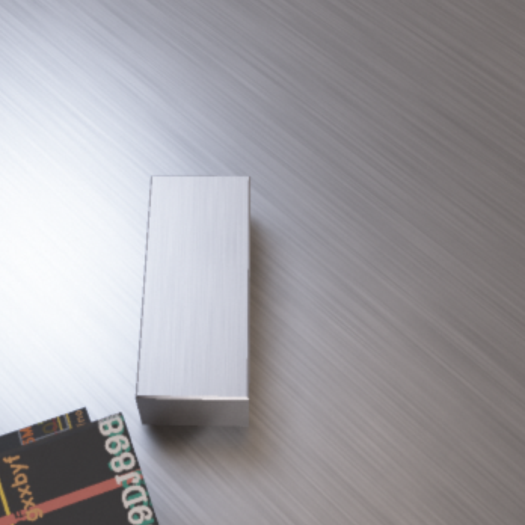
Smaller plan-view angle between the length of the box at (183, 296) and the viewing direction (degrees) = 2
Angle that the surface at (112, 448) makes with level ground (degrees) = 26
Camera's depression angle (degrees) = 60
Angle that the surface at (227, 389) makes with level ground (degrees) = 3
